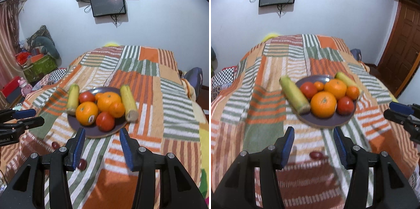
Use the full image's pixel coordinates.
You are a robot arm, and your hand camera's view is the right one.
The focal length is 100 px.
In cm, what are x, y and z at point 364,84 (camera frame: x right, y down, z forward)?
(20.3, -8.2, 36.7)

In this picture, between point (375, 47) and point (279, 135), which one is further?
point (375, 47)

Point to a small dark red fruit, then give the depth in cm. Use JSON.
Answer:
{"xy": [316, 155], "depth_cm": 17.5}

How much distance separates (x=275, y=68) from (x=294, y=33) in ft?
3.301

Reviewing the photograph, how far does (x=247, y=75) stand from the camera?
0.335m

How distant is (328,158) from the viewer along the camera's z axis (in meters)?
0.184

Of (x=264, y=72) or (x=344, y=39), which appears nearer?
(x=264, y=72)

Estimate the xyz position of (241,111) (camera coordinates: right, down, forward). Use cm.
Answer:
(-20.6, 2.0, 21.8)

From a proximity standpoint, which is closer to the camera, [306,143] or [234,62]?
[306,143]

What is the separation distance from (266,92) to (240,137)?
16.2 cm

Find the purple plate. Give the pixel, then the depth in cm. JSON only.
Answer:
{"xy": [327, 120], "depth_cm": 24.3}

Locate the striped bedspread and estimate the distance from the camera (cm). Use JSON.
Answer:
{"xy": [266, 103], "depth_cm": 26.1}

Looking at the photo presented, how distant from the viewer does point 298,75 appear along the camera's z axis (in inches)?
13.45

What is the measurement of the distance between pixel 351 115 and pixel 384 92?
0.234 metres

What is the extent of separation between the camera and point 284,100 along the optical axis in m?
0.262

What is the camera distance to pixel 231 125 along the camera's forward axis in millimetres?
185

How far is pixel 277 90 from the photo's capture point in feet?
0.983

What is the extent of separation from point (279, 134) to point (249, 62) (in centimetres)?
38.6

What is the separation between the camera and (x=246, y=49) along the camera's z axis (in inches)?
35.05

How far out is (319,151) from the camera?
0.181 m
